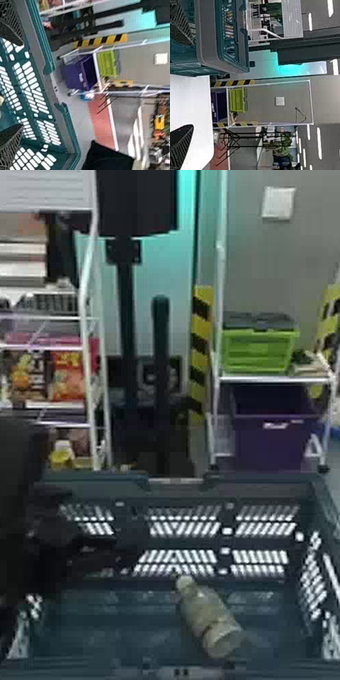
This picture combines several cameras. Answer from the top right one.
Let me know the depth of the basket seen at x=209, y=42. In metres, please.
I'd say 0.328 m.

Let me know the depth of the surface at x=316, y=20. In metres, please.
I'd say 5.202 m.

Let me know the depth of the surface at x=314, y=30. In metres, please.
I'd say 1.637 m.

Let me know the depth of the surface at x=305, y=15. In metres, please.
I'd say 6.408 m.

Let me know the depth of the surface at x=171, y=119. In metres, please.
I'd say 0.519 m.

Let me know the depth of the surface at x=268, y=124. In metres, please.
I'd say 2.237 m.

